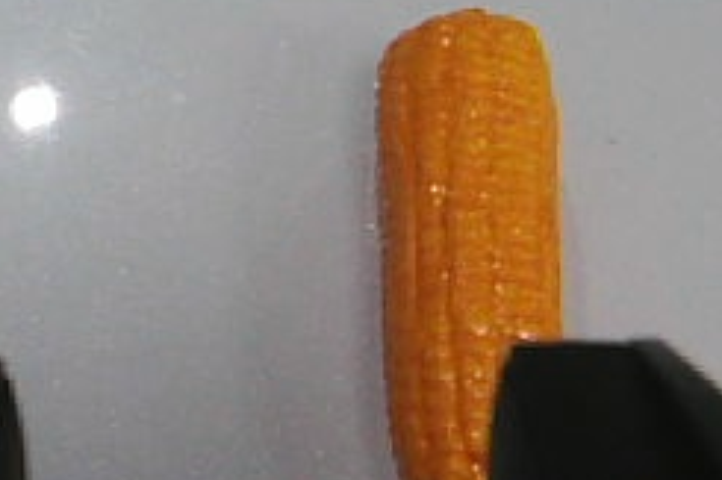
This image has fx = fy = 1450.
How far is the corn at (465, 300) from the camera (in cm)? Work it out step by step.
Real span ≈ 3.8 cm
Opposite edges: (383, 302), (557, 298)
Span in the image = √((557 − 383)² + (302 − 298)²) = 174 px
Distance from the camera = focal length × real span / span in the image = 1450 × 3.8 / 174 = 31.7 cm
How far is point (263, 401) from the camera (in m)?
0.347
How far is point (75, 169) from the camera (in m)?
0.383
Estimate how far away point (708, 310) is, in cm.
35.7
